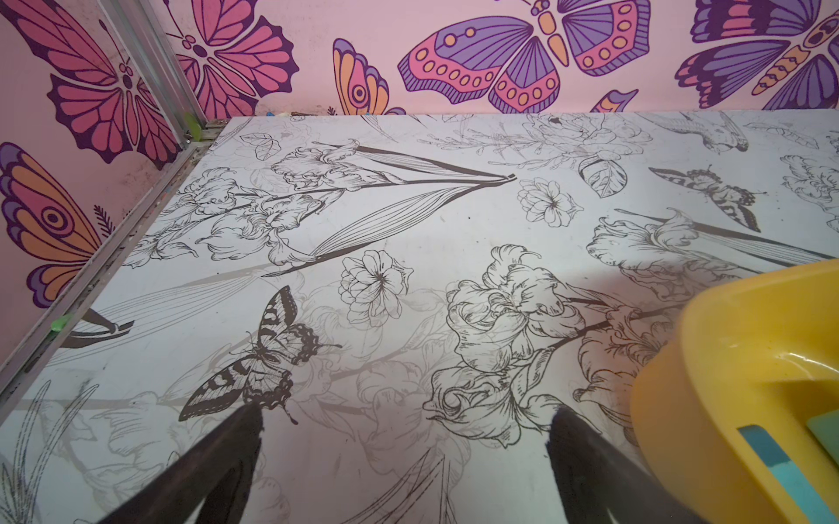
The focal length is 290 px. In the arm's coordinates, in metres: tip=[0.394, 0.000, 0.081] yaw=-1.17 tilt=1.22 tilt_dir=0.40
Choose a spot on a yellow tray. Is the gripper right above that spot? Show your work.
Yellow tray: at (747, 364)
Going straight down, the gripper lands at: (409, 469)
Gap right in the picture ~ 0.197 m
Gap up in the picture ~ 0.044 m
Picture right, in the arm's axes = (cos(yaw), sin(yaw)) = (cos(-1.17), sin(-1.17)) = (0.390, -0.921)
Picture up, in the arm's axes = (-sin(yaw), cos(yaw)) = (0.921, 0.390)
Move = gap right * picture right + gap up * picture up = 0.197 * (0.390, -0.921) + 0.044 * (0.921, 0.390) = (0.117, -0.164) m
Target = tip + move = (0.394, 0.000) + (0.117, -0.164) = (0.511, -0.164) m
Distance to move = sqrt(0.117**2 + (-0.164)**2) = 0.201 m
Lined up (within 0.02 m)? 0.201 >= 0.02, so no
